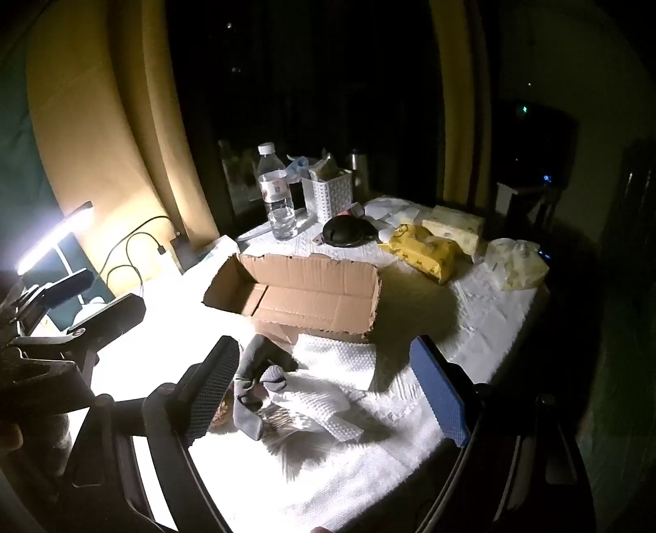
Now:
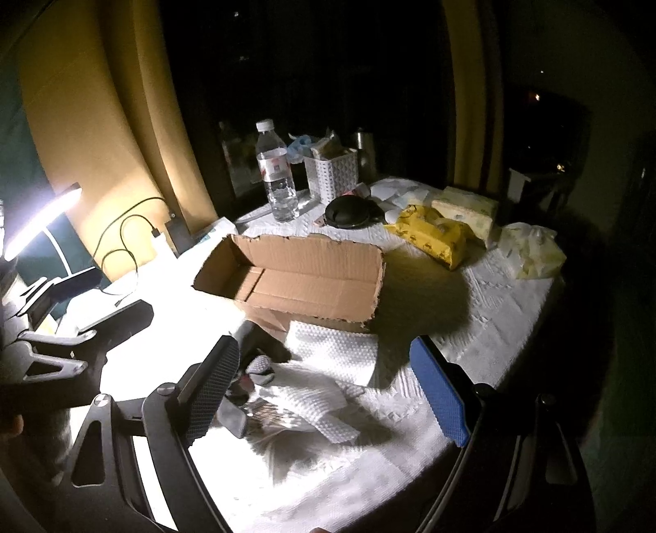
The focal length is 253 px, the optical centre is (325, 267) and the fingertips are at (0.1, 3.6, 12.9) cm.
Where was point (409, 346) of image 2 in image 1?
[408, 348]
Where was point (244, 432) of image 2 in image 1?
[260, 435]
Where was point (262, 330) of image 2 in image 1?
[272, 343]
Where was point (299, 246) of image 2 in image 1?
[301, 265]
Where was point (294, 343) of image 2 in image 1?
[301, 354]
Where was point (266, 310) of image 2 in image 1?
[275, 324]
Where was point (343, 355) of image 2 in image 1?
[346, 363]
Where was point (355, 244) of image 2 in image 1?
[353, 263]
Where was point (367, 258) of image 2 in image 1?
[363, 276]
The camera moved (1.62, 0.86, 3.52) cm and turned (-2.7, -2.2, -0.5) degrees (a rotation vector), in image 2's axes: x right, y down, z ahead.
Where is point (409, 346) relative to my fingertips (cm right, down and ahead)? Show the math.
In image 1: (408, 348)
Lens distortion: small
Without the rotation = (408, 348) rotated by (2.7, 2.2, 0.5) degrees = (417, 337)
Parallax in y = 337 − 346 = -9 px, too small to triangulate
Depth ≈ 30.0 cm
Right of the camera ≈ 10.7 cm
Down from the camera ≈ 10.1 cm
Offset = (right, down, depth) − fingertips = (10.7, 10.1, 30.0) − (0.1, 3.6, 12.9) = (10.6, 6.5, 17.1) cm
Between the fingers? no
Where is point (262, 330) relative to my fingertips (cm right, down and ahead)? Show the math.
In image 1: (272, 343)
Lens distortion: small
Without the rotation = (272, 343) rotated by (2.7, 2.2, 0.5) degrees = (282, 329)
Parallax in x = 282 − 262 = 20 px
Pixels from centre = 282 − 325 = -43 px
Depth = (focal length × move right − pixels from centre × move ahead) / parallax = (253 × 1.62 − (-43) × 3.52) / 20 = (409.86 − (-151.36)) / 20 = 561.22 / 20 = 28.1 cm
Right of the camera ≈ -7.3 cm
Down from the camera ≈ 7.3 cm
Offset = (right, down, depth) − fingertips = (-7.3, 7.3, 28.1) − (0.1, 3.6, 12.9) = (-7.4, 3.7, 15.2) cm
Between the fingers? no
